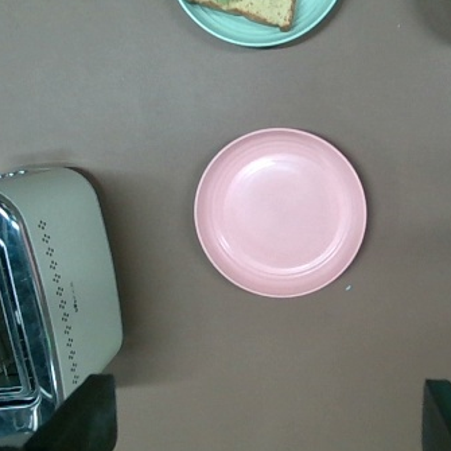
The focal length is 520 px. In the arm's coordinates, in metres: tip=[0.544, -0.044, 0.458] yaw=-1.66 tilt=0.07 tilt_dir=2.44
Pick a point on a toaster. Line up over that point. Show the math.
Toaster: at (12, 241)
Where the gripper would land: (310, 206)
Gap right in the picture ≈ -0.258 m
Gap up in the picture ≈ -0.003 m
Picture right, in the arm's axes = (cos(yaw), sin(yaw)) = (cos(-1.66), sin(-1.66)) = (-0.089, -0.996)
Picture up, in the arm's axes = (-sin(yaw), cos(yaw)) = (0.996, -0.089)
Move = gap right · picture right + gap up · picture up = -0.258 · (-0.089, -0.996) + (-0.003) · (0.996, -0.089) = (0.020, 0.257) m
Target = tip + move = (0.544, -0.044) + (0.020, 0.257) = (0.564, 0.213) m
Distance to move = √(0.020² + 0.257²) = 0.258 m
Lined up before moving (within 0.02 m)? 0.258 ≥ 0.02, so no
